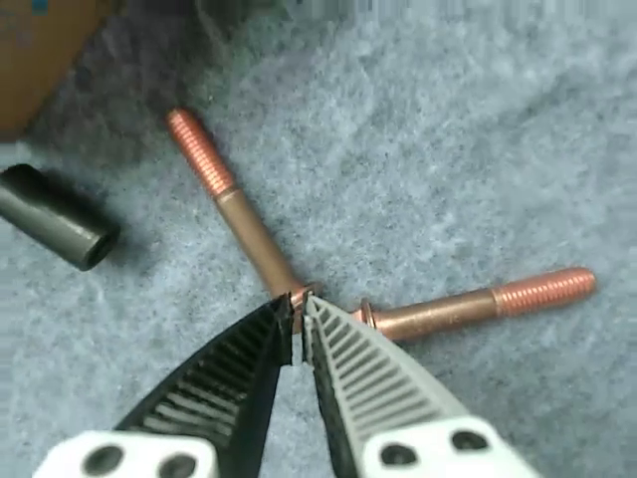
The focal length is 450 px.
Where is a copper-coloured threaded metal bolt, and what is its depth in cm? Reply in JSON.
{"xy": [240, 215], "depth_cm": 13.3}
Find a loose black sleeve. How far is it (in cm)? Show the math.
Position in the image: (54, 217)
Edge pixels: (35, 240), (69, 190)
Apparent size = √((69 - 35)² + (240 - 190)²) = 60 px
Real size ≈ 1.8 cm
Distance from the camera = focal length · real size / apparent size = 450 · 1.8 / 60 = 13.5 cm
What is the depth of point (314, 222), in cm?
14.0
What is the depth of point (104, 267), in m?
0.15
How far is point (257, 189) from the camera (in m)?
0.14
